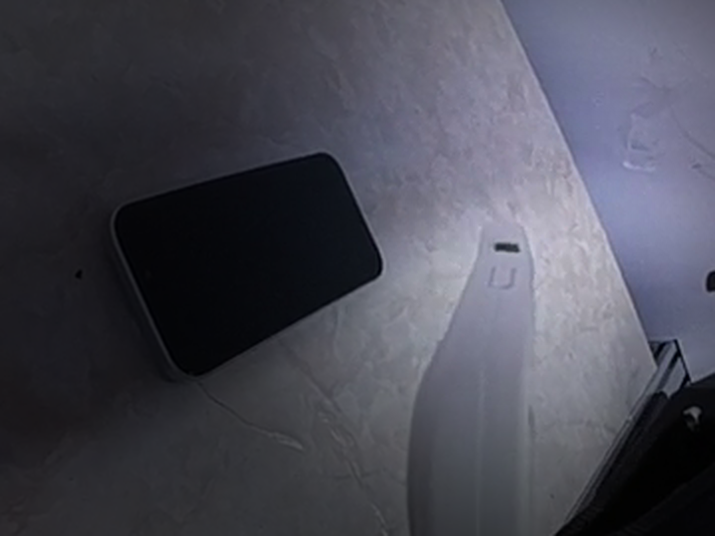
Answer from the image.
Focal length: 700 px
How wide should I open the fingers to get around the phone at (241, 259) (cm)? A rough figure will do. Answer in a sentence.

That'd be about 7 centimeters.

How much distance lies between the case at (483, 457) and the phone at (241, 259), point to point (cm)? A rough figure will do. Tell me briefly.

Roughly 23 centimeters.

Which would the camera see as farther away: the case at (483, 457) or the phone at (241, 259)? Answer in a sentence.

I think the phone.

